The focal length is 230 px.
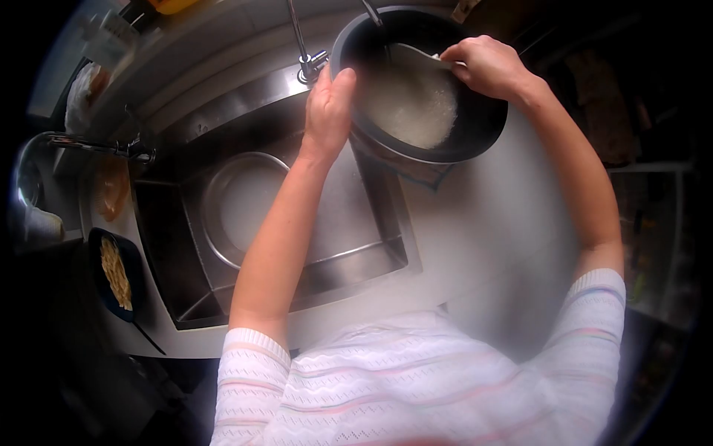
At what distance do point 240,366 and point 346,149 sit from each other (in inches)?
19.96

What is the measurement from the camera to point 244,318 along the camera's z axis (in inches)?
8.75

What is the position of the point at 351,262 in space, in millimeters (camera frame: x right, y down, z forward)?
(-23, 118, 571)

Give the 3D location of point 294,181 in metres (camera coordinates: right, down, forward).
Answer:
(-0.070, -0.036, 0.235)

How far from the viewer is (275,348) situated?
0.21 m

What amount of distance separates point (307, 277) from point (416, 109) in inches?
18.96

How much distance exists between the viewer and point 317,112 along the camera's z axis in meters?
0.21

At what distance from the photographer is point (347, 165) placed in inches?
21.85

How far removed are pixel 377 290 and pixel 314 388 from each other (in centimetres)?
23.2

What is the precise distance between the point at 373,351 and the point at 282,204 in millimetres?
196

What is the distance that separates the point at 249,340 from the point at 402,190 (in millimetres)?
323

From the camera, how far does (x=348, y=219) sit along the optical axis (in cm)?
56.5

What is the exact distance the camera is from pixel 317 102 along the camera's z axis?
20.8cm

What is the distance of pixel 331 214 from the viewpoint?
56.6cm

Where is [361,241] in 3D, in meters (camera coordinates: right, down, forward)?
(0.004, 0.063, 0.566)

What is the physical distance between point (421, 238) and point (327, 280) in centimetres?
29.8

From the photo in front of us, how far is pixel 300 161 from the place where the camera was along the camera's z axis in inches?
9.27

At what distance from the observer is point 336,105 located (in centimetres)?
20.5
